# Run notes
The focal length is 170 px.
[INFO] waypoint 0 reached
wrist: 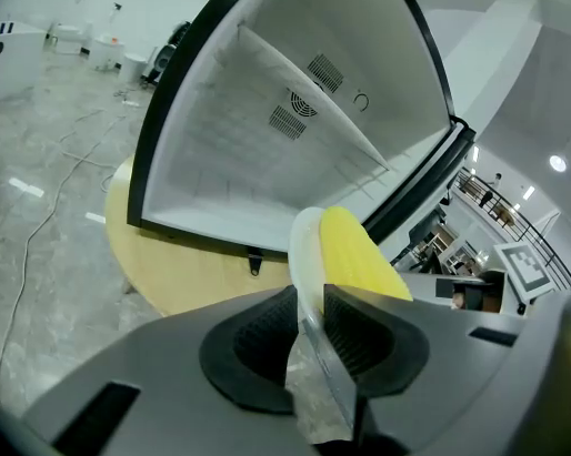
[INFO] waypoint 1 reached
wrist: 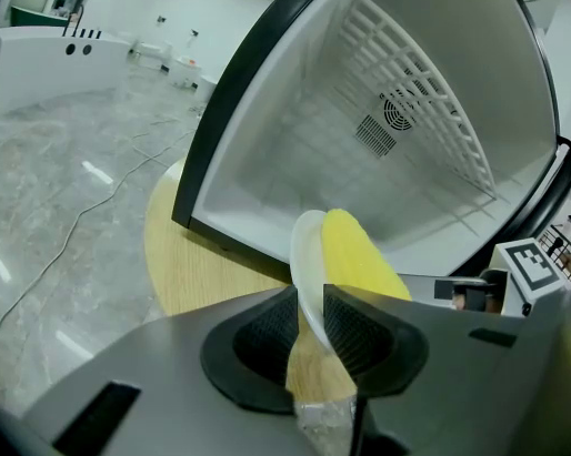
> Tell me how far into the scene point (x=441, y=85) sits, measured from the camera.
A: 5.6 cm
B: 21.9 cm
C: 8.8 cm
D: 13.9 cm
C
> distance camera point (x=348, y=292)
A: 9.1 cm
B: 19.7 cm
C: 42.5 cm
A
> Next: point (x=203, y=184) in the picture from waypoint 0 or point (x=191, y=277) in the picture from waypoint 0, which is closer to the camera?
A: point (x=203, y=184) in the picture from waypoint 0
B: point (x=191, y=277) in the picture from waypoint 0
B
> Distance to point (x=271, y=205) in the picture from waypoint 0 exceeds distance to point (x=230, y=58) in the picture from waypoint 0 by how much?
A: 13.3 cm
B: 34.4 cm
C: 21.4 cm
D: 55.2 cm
C
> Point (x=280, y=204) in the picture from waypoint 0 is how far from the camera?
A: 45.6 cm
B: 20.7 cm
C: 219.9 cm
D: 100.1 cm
A
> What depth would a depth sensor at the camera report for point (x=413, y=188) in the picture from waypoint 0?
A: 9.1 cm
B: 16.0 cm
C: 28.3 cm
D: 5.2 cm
C
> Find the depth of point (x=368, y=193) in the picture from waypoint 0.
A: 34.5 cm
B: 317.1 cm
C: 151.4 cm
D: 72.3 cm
A
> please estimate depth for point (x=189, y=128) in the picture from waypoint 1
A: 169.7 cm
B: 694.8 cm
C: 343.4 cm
A
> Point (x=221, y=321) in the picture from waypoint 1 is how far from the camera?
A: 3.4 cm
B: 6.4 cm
B
